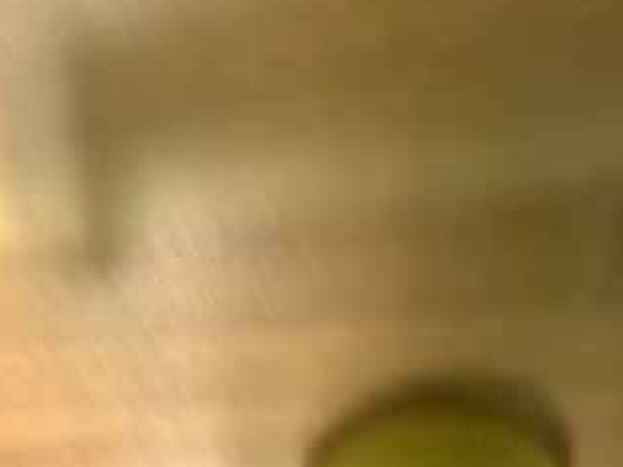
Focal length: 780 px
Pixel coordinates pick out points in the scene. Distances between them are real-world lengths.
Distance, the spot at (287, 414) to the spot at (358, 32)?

I'd say 67 mm.

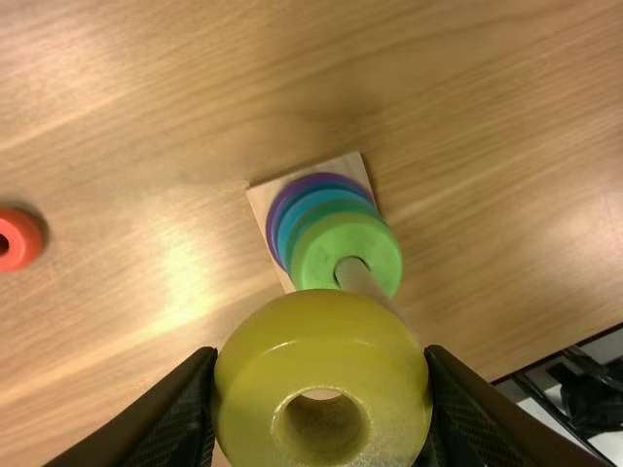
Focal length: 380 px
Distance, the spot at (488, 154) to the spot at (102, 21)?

I'd say 288 mm.

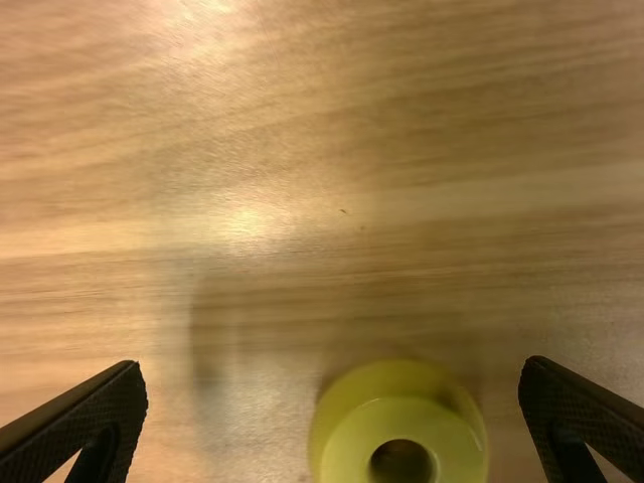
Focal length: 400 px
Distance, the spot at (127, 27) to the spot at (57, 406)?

I'd say 94 mm.

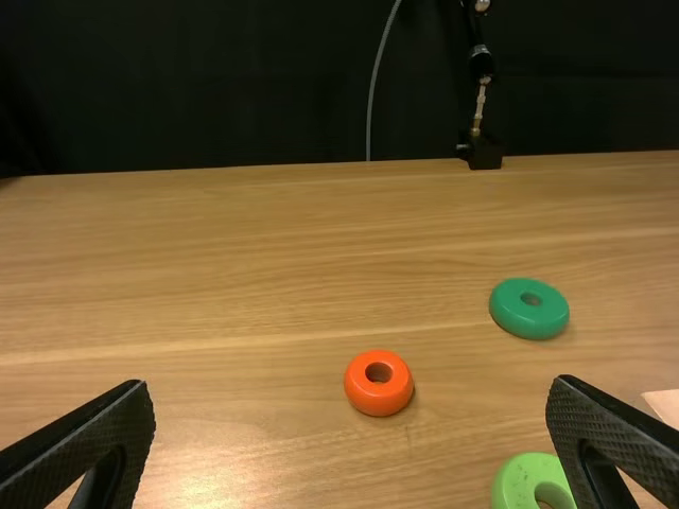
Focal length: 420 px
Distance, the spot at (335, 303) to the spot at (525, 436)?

I'd say 166 mm.

